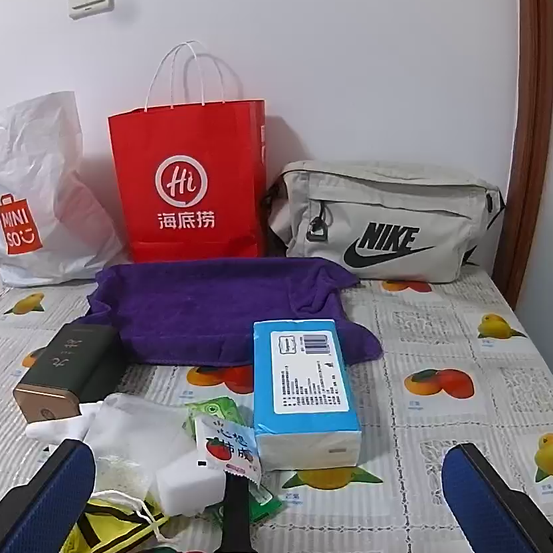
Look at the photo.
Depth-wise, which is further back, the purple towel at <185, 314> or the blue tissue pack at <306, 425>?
The farther one is the purple towel.
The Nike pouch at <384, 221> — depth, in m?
That's 0.591 m.
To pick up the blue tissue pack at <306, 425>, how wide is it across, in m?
Probably around 0.087 m.
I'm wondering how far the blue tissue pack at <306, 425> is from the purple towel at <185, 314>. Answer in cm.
About 29.6 cm apart.
